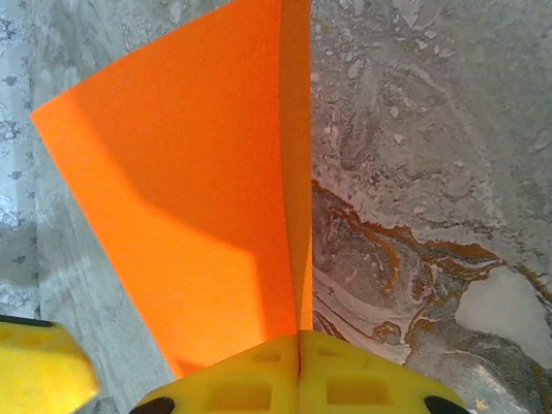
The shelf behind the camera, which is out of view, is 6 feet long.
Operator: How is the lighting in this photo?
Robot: Bright, with clear shadows
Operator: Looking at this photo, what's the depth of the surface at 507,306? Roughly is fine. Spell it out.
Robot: Three inches.
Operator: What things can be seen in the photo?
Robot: Folded orange paper, yellow gripper parts, marbled grey surface
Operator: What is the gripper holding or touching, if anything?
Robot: A folded piece of orange paper
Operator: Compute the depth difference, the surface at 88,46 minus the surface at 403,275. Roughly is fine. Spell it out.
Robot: Seven inches.
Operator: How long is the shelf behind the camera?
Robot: The shelf behind the camera is 6 feet long.
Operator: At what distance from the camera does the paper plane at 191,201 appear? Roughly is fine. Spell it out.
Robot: Four inches.
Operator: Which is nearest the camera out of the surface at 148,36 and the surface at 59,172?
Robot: The surface at 148,36.
